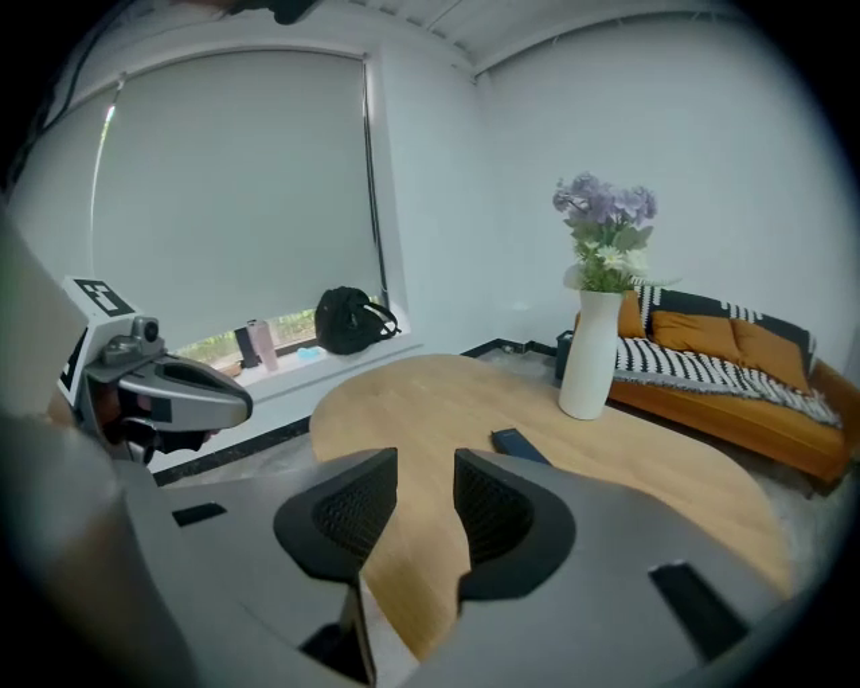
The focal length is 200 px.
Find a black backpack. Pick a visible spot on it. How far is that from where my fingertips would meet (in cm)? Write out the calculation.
Where the fingertips would meet: at (412, 446), depth ≈ 10.7 cm
Black backpack: at (352, 320), depth ≈ 91.7 cm
Ahead = object depth - fingertip depth = 91.7 - 10.7 = 81.0 cm
Right of the fingertips ≈ -33.2 cm
Down from the fingertips ≈ -19.5 cm
Total distance = √(ahead² + right² + down²) = √(81.0² + (-33.2)² + (-19.5)²) = 89.7 cm
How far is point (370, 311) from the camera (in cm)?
103.3
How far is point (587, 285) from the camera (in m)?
0.263
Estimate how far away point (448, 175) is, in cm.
110.5
